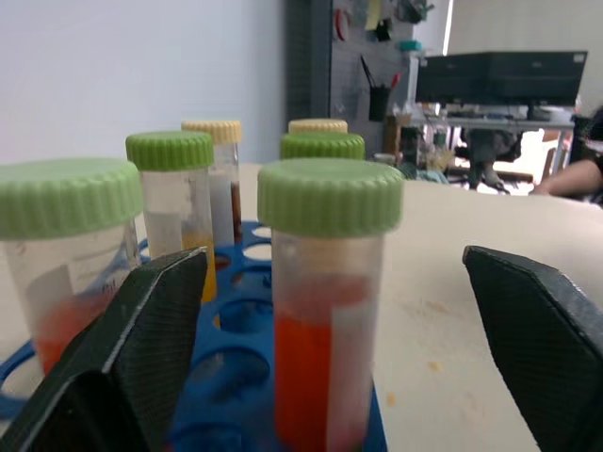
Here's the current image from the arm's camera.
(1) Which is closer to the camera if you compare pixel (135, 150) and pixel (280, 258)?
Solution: Pixel (280, 258)
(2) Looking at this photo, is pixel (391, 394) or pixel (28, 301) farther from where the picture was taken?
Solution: Pixel (391, 394)
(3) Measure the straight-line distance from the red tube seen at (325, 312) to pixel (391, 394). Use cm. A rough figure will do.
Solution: About 11 cm
